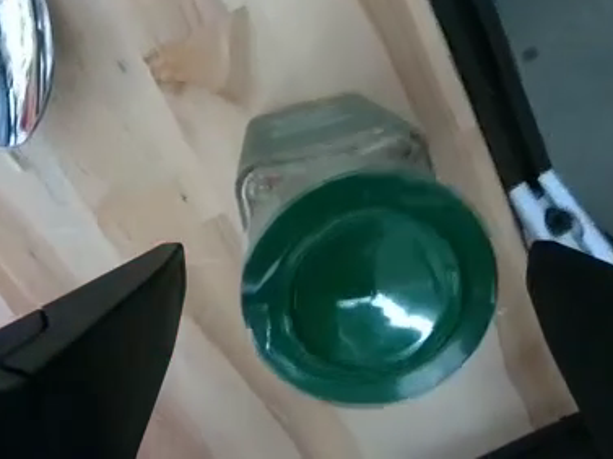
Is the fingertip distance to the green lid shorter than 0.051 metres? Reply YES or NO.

YES

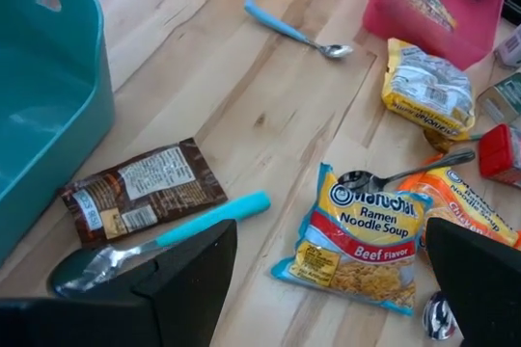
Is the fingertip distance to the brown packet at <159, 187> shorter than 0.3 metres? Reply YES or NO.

YES

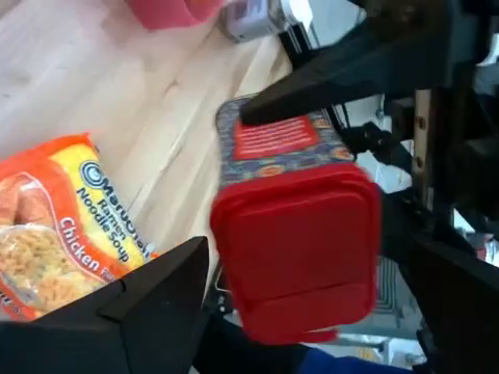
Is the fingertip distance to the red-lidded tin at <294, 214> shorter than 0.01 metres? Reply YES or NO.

NO

